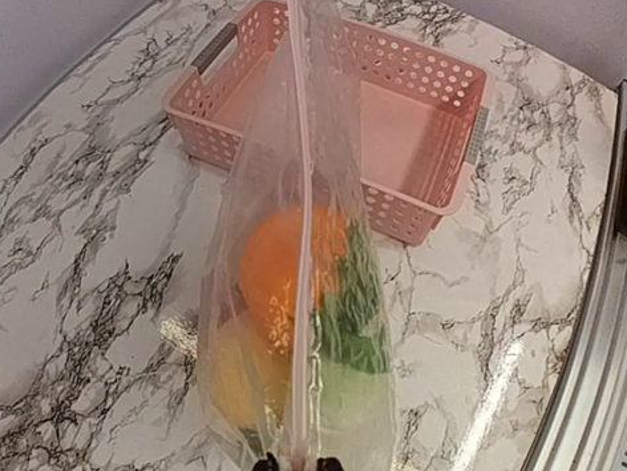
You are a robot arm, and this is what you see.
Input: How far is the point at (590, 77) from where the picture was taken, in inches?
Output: Roughly 24.5 inches.
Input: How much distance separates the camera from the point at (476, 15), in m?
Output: Roughly 0.653 metres.
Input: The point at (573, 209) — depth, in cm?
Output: Roughly 46.8 centimetres.
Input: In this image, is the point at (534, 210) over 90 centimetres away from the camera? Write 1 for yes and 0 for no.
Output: 0
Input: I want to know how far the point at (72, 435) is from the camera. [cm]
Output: Roughly 33.8 centimetres.
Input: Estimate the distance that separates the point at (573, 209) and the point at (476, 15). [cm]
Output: Roughly 38.2 centimetres.
